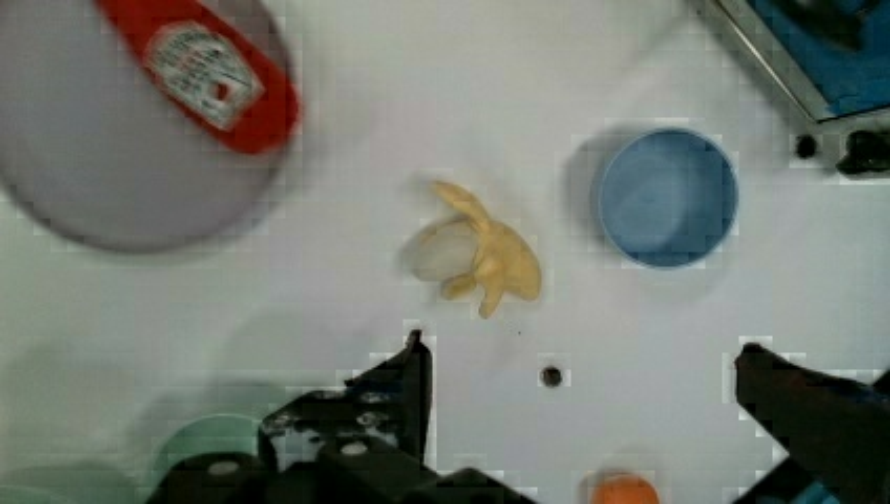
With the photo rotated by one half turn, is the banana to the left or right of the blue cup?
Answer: right
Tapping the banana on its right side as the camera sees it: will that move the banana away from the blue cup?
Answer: yes
